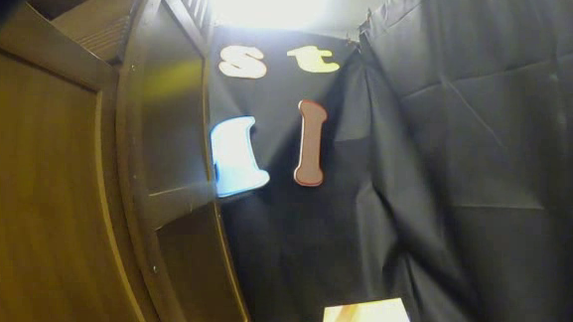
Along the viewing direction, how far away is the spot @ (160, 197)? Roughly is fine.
The distance from the camera to the spot @ (160, 197) is 35 centimeters.
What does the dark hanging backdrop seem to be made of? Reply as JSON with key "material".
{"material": "fabric"}
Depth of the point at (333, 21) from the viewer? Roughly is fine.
The camera sees the point at (333, 21) at a depth of 171 centimeters.
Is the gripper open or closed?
No gripper is visible
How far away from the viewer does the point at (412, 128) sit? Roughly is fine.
From where the picture was taken, the point at (412, 128) is about 103 centimeters away.
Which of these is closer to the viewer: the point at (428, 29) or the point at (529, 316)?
Depth-wise, of the point at (428, 29) and the point at (529, 316), the nearer is the point at (529, 316).
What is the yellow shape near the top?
It looks like a cut-out letter t.
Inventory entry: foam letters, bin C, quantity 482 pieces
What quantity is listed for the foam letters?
482 pieces
